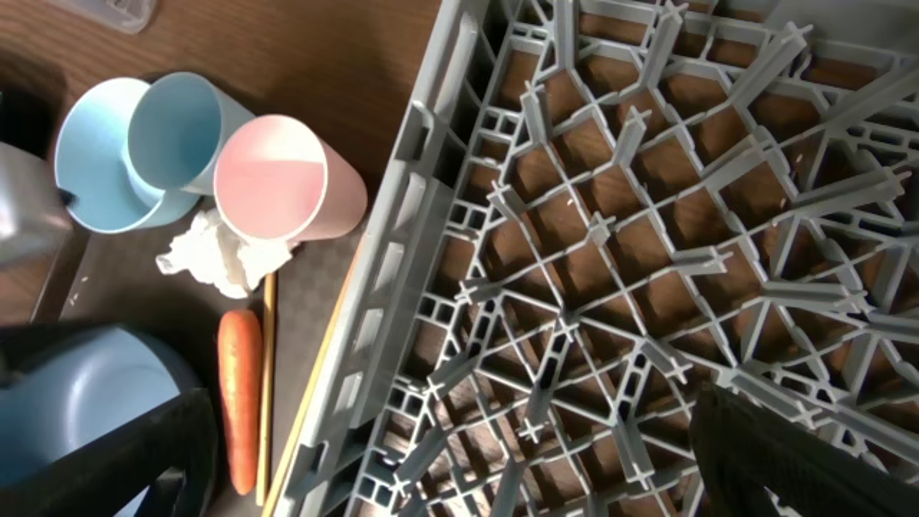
By how much, and which way, is the tissue at pixel (227, 263) off to the side of the gripper?
(1) right 17.1 cm
(2) left 17.1 cm
=> (2)
Side of the pale pink cup at pixel (289, 187) with respect to the end effector: left or right?
(1) right
(2) left
=> (2)
Tool tip moves 10 cm along its heading. Still short of the pale pink cup at pixel (289, 187) afterwards?
(1) Yes
(2) No
=> (1)
